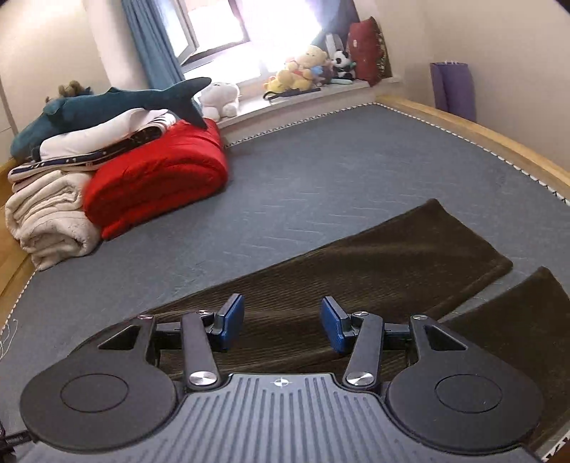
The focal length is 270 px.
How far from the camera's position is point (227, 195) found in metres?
0.855

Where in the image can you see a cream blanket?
(46, 221)

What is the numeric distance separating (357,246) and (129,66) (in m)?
1.887

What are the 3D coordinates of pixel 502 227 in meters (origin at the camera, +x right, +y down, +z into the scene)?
(0.414, -0.020, 0.380)

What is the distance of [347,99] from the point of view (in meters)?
1.302

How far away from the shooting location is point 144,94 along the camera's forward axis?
0.848m

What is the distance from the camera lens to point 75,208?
82.9 cm

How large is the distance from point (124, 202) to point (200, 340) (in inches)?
37.93

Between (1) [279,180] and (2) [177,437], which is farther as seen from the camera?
(1) [279,180]

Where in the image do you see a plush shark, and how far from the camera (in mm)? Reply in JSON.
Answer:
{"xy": [107, 103], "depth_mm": 827}

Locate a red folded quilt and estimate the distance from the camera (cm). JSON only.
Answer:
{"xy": [157, 185], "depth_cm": 82.5}

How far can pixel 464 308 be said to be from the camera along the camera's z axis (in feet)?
0.975

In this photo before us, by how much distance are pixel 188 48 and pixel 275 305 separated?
1718 mm

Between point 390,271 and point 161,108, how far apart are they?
1.004 meters

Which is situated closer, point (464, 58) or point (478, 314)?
point (478, 314)

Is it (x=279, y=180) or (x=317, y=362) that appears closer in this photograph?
(x=317, y=362)

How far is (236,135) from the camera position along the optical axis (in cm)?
134.9

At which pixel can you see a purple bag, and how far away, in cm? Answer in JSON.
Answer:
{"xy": [452, 89], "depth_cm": 90.6}

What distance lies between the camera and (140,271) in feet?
2.107

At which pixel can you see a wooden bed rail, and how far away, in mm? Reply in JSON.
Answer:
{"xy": [481, 128], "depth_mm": 637}

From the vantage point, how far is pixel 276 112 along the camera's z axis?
4.317 feet

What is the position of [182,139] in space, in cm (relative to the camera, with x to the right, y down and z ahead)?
(-36.8, -34.9, 84.9)
